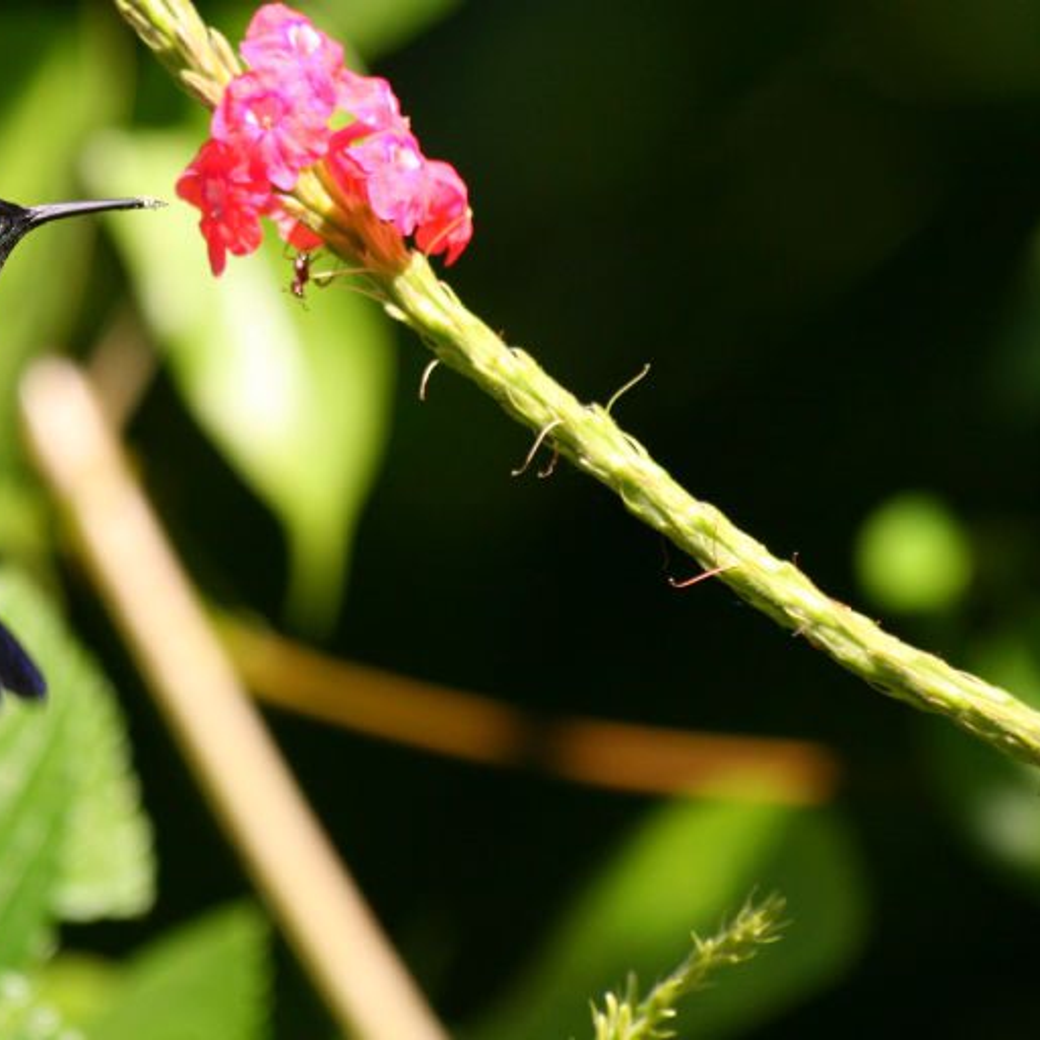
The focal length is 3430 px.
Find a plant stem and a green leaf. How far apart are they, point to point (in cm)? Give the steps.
Plant stem: pixel (527, 728), depth ≈ 62.3 cm
Green leaf: pixel (263, 366), depth ≈ 55.7 cm
Gap across the image ≈ 8.1 cm
Depth gap = 62.3 - 55.7 = 6.6 cm
Total distance = √(gap across the image² + depth gap²) = √(8.1² + 6.6²) = 10.4 cm
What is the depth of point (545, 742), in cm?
62.2
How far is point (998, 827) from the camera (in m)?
0.550
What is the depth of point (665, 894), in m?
0.577
